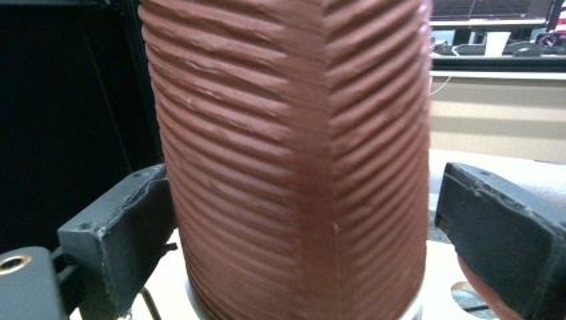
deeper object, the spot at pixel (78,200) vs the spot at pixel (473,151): The spot at pixel (473,151).
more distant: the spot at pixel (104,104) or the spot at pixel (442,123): The spot at pixel (442,123).
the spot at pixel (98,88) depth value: 1.08 meters.
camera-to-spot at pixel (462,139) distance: 1.32 meters.
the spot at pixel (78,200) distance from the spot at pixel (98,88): 0.42 meters.
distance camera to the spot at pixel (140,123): 1.26 meters.
